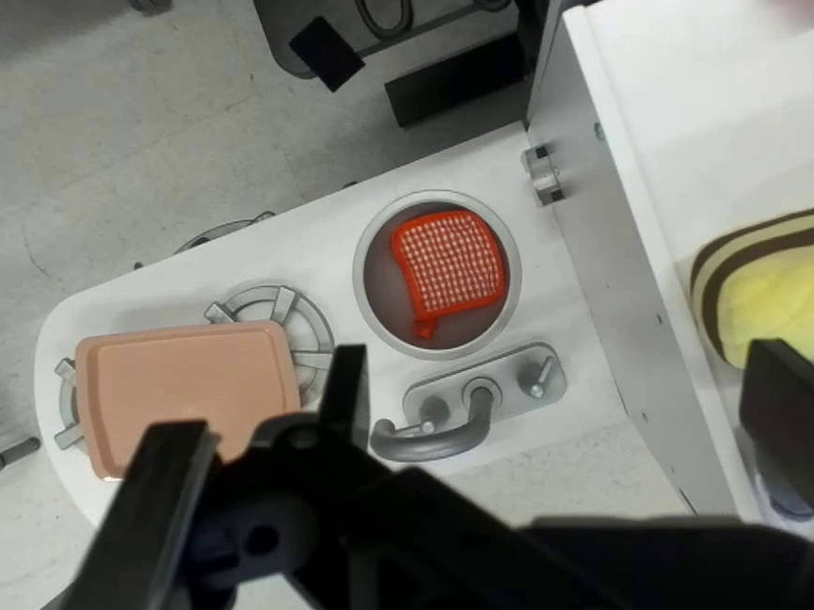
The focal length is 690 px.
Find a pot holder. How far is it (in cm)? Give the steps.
Location: (446, 245)
Endpoints: (436, 213), (461, 310)
Apparent span = √((461 − 436)² + (310 − 213)²) = 100 px
Real span ≈ 10.3 cm
Distance from the camera = focal length × real span / apparent span = 690 × 10.3 / 100 = 71.1 cm
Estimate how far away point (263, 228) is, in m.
0.677
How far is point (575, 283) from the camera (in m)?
0.651
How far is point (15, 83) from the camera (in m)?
1.131
